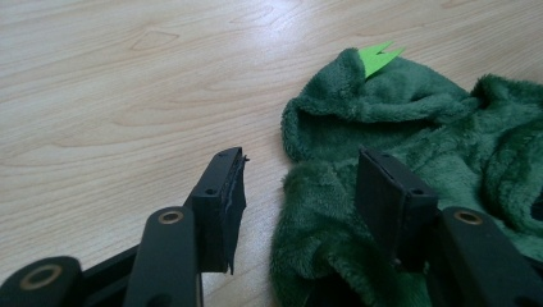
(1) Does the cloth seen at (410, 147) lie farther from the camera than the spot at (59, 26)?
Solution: no
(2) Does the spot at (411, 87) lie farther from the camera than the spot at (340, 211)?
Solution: yes
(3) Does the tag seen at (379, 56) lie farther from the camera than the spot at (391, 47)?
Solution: no
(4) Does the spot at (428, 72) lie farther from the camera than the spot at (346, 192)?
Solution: yes
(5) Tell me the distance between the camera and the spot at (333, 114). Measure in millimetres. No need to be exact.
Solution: 140
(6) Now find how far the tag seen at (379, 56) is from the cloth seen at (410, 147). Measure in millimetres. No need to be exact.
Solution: 55
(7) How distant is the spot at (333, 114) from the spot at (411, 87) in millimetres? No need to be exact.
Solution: 45
